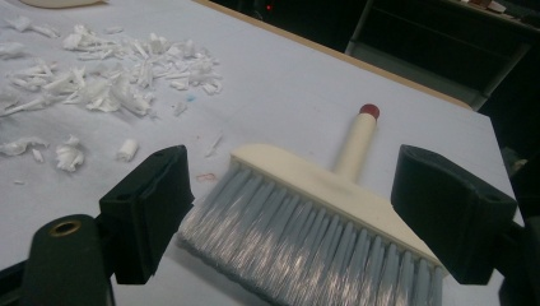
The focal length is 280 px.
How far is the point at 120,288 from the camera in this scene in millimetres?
139

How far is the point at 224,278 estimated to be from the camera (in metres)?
0.154

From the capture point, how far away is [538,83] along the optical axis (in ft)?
4.643

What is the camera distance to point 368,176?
9.86 inches

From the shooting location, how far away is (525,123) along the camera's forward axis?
1559mm

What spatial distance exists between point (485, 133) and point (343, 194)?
30.8cm

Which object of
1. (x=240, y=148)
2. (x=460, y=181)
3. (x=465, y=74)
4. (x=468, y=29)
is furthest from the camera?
(x=465, y=74)

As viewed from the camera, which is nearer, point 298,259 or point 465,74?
point 298,259

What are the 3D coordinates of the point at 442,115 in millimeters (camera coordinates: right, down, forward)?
(241, -52, 383)

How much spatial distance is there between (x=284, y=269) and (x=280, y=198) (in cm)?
4.9

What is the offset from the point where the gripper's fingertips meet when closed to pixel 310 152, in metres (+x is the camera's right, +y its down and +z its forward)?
(0.029, -0.007, 0.144)

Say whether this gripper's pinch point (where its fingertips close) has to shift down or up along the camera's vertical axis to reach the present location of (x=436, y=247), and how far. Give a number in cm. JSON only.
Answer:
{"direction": "down", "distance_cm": 2.0}

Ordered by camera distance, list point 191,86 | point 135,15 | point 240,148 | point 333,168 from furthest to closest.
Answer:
point 135,15, point 191,86, point 333,168, point 240,148

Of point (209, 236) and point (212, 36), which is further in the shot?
point (212, 36)

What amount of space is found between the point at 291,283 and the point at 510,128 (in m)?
2.022

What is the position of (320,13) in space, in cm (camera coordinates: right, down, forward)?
(31.0, -85.1, 168.5)

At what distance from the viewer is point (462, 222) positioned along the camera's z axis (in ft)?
0.228

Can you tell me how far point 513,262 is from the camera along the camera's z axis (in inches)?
2.38

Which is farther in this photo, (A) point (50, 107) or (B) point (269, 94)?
(B) point (269, 94)

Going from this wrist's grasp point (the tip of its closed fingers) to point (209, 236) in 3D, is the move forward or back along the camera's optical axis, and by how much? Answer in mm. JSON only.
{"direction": "forward", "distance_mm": 51}

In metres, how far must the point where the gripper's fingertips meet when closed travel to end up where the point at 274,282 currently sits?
0.076

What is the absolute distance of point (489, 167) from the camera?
12.33 inches

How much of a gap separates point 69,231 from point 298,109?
0.884ft

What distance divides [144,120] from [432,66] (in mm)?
1659

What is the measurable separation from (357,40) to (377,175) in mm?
1565

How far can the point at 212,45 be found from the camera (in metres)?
0.386

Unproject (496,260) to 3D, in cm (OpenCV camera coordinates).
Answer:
(5.4, 2.6, 6.5)
